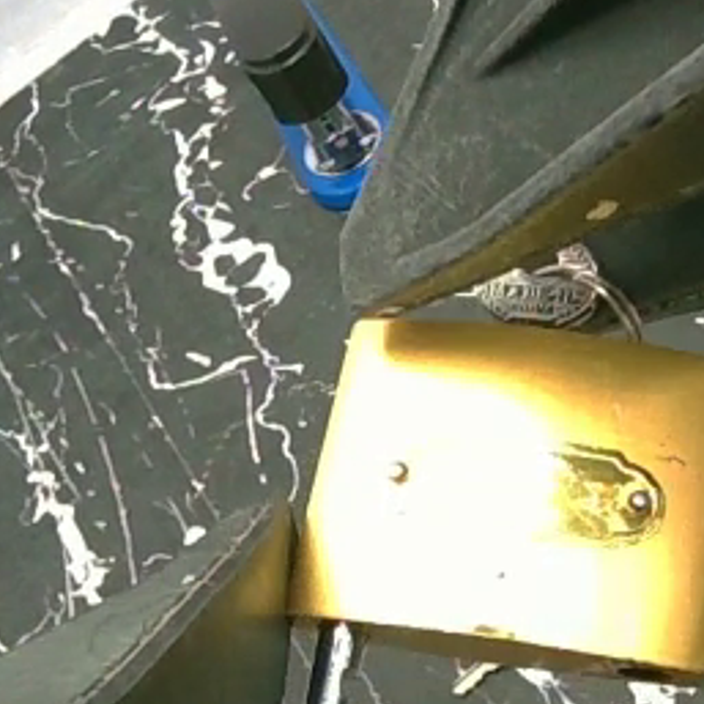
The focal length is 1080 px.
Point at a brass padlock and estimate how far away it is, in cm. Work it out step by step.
Pixel: (521, 491)
Endpoints: (498, 662), (535, 330)
Size in the image = √((535 - 498)² + (662 - 330)²) = 334 px
True size ≈ 4.6 cm
Distance = focal length · true size / size in the image = 1080 · 4.6 / 334 = 14.9 cm
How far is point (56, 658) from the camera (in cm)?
9.2
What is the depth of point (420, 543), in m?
0.139
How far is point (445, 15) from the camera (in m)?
0.135
